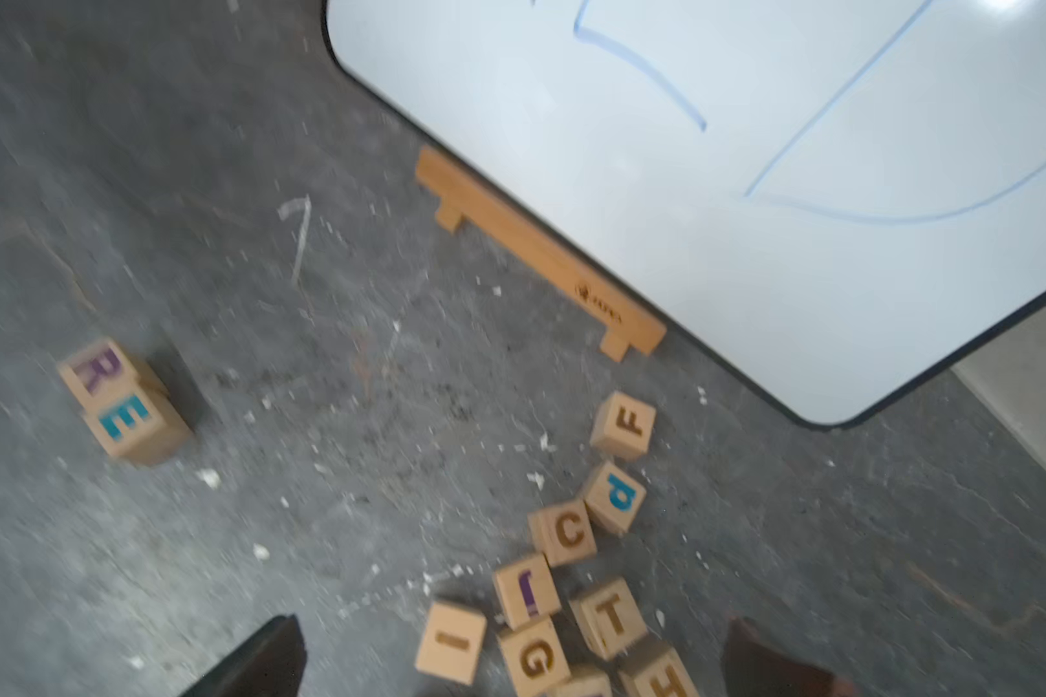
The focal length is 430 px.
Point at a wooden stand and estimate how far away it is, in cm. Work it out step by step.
Position in the image: (471, 200)
Endpoints: (416, 168), (651, 351)
Size in pixels = sqrt((651 - 416)**2 + (351 - 168)**2) = 298 px
True size ~ 18.9 cm
Distance = focal length * true size / size in pixels = 430 * 18.9 / 298 = 27.3 cm
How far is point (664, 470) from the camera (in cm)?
30.2
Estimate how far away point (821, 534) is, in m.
0.308
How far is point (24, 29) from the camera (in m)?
0.329
